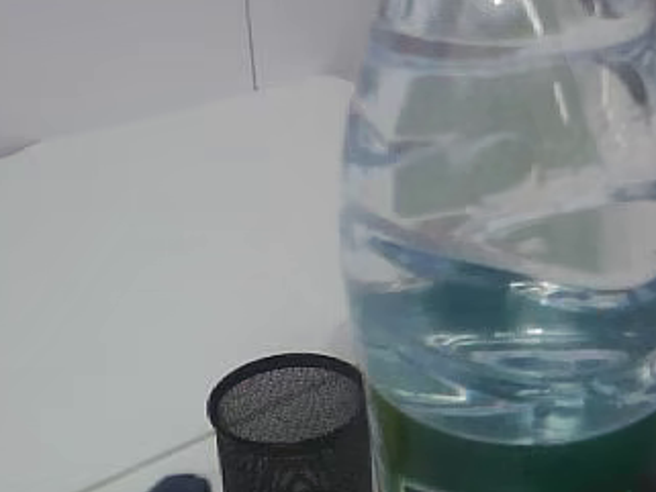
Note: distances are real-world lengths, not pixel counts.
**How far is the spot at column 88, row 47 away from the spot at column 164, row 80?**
9.9 cm.

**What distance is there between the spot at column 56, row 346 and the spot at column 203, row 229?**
20.8 cm.

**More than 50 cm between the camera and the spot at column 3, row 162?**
Yes.

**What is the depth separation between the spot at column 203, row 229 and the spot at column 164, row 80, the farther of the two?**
25.7 cm.

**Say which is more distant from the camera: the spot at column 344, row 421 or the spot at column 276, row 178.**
The spot at column 276, row 178.

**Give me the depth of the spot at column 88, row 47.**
111.9 cm.

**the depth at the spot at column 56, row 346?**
76.3 cm.

